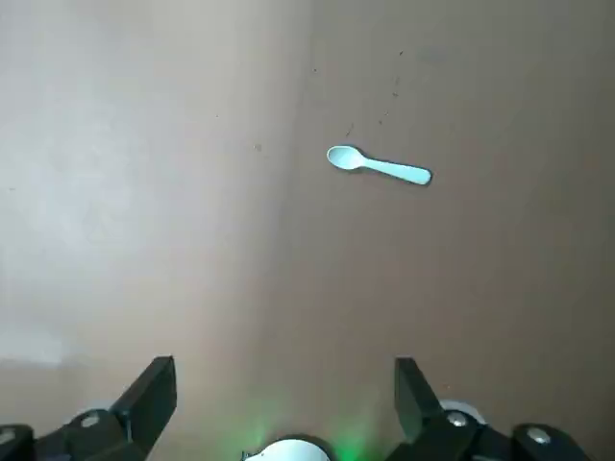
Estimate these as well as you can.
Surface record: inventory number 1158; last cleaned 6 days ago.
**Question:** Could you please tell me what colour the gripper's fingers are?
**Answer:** The gripper's fingers are black.

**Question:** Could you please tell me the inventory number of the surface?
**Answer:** The surface's inventory number is 1158.

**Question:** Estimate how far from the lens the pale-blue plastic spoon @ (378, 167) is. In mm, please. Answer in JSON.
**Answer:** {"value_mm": 556}

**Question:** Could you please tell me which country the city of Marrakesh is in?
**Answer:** It is in Morocco.

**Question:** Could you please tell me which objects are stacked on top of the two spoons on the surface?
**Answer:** There's only one spoon, with nothing on it.

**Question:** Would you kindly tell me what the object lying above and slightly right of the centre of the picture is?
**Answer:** It is a small spoon.

